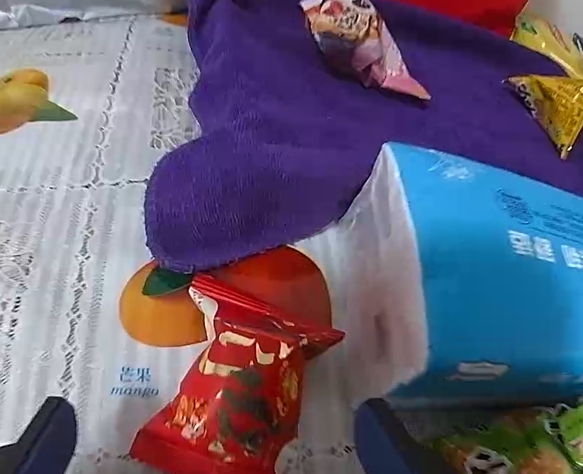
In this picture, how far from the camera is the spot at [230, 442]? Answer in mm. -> 116
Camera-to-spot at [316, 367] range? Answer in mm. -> 156
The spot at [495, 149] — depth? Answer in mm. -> 271
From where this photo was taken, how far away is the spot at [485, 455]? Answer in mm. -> 129
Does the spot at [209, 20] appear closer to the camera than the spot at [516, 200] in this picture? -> No
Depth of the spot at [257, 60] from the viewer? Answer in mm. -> 219
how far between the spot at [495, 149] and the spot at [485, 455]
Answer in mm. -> 208
